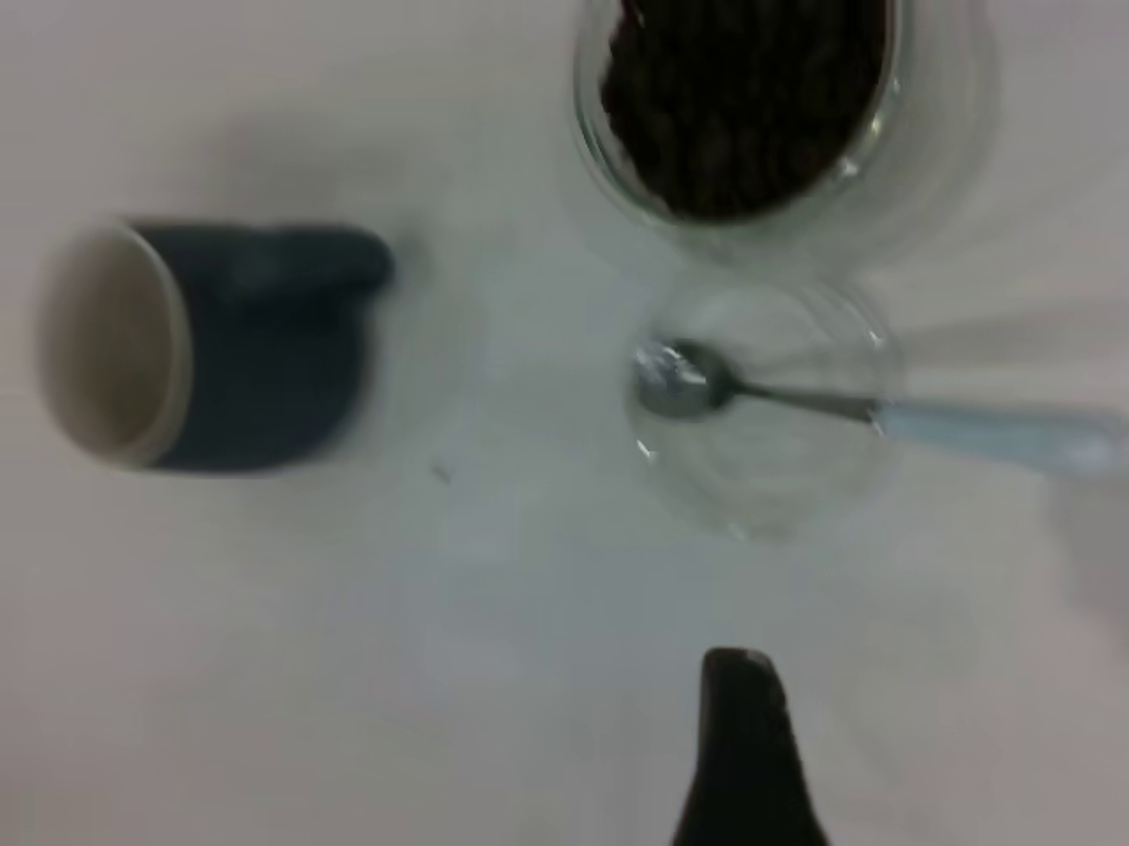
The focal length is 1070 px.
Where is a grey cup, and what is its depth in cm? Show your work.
Location: (193, 344)
Opposite edges: (212, 473), (218, 225)
Apparent span = √((218 - 212)² + (473 - 225)²) = 248 px
Actual span ≈ 8.6 cm
Depth = focal length × actual span / apparent span = 1070 × 8.6 / 248 = 37.1 cm
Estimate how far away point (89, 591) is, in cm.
52.5
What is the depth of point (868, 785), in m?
0.328
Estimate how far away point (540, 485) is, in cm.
38.5
